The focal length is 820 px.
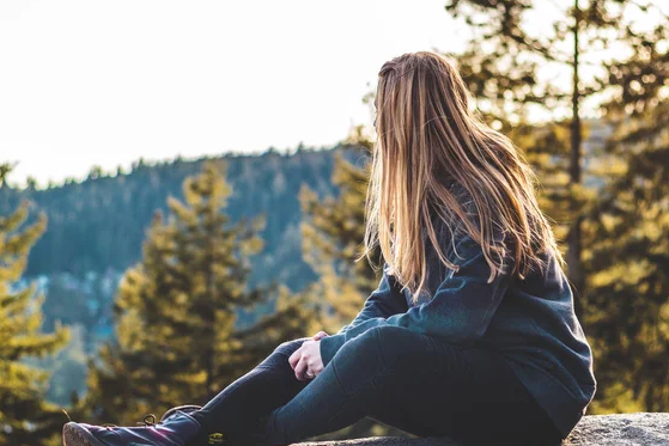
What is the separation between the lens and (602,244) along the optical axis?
42.0 feet

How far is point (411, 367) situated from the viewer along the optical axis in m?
2.42

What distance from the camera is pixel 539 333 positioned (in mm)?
2457

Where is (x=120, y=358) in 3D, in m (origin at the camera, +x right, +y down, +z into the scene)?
(-4.51, 2.85, 17.26)

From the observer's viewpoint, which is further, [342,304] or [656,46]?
[342,304]

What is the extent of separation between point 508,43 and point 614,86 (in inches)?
62.4

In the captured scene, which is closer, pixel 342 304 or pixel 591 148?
pixel 591 148

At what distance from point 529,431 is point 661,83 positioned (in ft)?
31.9

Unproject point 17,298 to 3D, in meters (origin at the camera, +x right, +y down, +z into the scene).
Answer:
(-6.50, 1.55, 16.82)

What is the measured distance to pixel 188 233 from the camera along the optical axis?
18103 mm

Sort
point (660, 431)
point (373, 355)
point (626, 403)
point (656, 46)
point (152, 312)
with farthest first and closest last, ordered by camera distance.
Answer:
1. point (152, 312)
2. point (626, 403)
3. point (656, 46)
4. point (660, 431)
5. point (373, 355)

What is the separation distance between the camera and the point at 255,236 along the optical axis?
1954 cm

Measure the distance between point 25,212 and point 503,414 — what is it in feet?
54.8

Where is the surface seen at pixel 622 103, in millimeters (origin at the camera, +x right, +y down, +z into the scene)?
(4037, -1675, 11490)

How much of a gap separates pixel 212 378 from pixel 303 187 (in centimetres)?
496

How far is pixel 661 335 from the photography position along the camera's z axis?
13.6 metres

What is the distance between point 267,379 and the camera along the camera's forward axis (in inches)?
109

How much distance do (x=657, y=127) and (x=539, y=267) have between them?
11.3 m

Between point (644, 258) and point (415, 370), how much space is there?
1165 centimetres

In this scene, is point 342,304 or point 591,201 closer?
point 591,201

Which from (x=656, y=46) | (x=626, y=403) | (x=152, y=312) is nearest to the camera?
(x=656, y=46)

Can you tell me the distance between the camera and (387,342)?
7.91ft

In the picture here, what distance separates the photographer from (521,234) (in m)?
2.46
